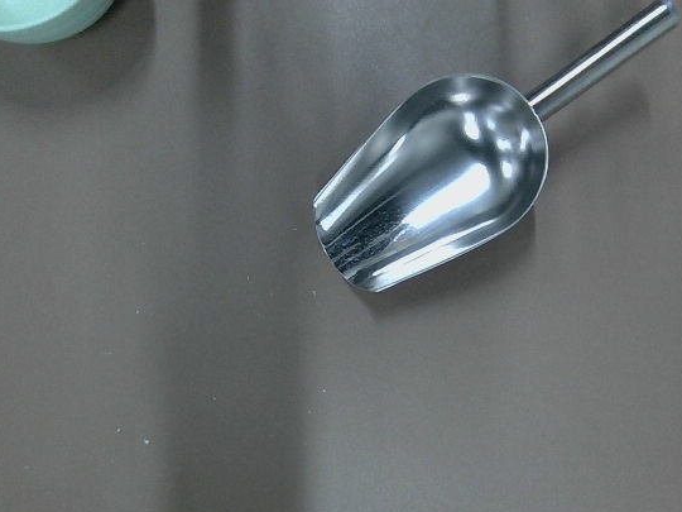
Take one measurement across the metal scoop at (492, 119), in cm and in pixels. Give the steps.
Physical size: about 8.1 cm
Edges: (463, 75), (540, 190)
Size in pixels = sqrt((540 - 463)^2 + (190 - 75)^2) = 138 px
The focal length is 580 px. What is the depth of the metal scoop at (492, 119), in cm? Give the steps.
Distance from the camera = focal length * physical size / size in pixels = 580 * 8.1 / 138 = 34.0 cm
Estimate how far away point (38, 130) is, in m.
0.384
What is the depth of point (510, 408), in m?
0.368
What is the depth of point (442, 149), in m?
0.347
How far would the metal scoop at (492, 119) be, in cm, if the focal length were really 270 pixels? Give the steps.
Distance from the camera = focal length * physical size / size in pixels = 270 * 8.1 / 138 = 15.8 cm
